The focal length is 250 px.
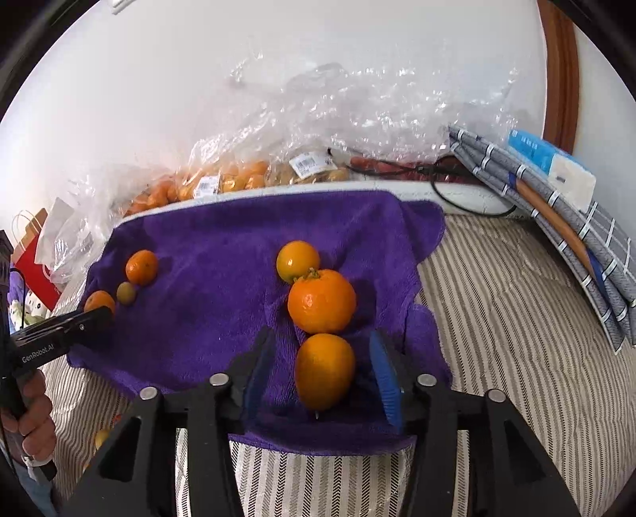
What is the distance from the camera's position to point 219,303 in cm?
19.1

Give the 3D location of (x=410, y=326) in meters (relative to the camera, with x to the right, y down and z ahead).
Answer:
(0.048, 0.030, 0.124)

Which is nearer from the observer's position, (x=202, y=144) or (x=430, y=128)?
(x=430, y=128)

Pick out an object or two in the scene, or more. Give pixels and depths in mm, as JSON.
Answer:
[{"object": "oval orange", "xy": [325, 369], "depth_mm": 112}]

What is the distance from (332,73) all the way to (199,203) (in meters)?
0.27

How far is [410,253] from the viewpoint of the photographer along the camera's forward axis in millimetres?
160

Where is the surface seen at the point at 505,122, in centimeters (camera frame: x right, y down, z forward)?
(29.9, -24.3, 26.2)

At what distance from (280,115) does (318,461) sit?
40.2 cm

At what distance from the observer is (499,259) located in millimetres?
191

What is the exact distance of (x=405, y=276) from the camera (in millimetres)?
148

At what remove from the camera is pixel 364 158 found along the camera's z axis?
1.047 feet

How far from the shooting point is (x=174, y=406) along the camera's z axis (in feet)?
0.20

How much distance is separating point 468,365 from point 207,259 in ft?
0.82

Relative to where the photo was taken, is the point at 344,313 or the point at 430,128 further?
the point at 430,128

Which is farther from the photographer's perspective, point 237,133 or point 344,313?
point 237,133

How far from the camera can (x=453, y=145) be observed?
0.23 m

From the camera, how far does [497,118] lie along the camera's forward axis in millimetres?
262

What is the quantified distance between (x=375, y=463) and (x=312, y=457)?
3.5 cm
